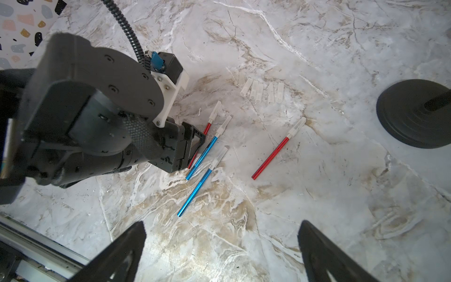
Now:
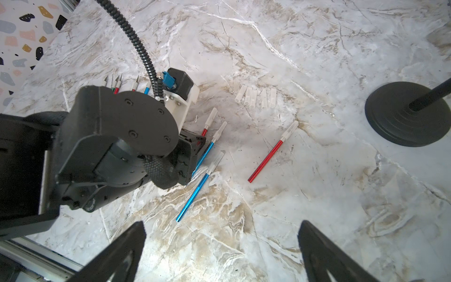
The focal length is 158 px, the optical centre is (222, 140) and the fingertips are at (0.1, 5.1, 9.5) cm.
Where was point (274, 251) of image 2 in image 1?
[277, 249]
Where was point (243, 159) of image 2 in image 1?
[247, 155]
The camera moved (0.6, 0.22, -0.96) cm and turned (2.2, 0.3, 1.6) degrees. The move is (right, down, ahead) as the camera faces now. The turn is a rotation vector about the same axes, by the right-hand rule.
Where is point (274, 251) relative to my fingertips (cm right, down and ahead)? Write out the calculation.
Same point in image 1: (277, 249)
Lens distortion: small
Without the rotation = (277, 249) rotated by (-2.2, -0.3, -1.6) degrees = (281, 256)
Disparity in x = 281 - 274 = 7 px, too small to triangulate
Depth by eye: about 24.8 cm
Right of the camera: about 8.3 cm
Down from the camera: about 16.3 cm
From the fingertips = (right, down, depth) - fingertips = (8.3, 16.3, 24.8) - (0.1, 5.1, 9.5) = (8.2, 11.2, 15.3) cm
Between the fingers? no
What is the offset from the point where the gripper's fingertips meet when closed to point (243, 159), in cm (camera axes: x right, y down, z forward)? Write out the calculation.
Same point in image 1: (247, 155)
Lens distortion: small
Without the rotation = (247, 155) rotated by (-2.2, -0.3, -1.6) degrees = (247, 160)
Disparity in x = 247 - 243 = 4 px, too small to triangulate
Depth by eye: about 30.4 cm
Right of the camera: about 4.1 cm
Down from the camera: about 3.5 cm
From the fingertips = (right, down, depth) - fingertips = (4.1, 3.5, 30.4) - (0.1, 5.1, 9.5) = (4.0, -1.6, 20.9) cm
Between the fingers? no
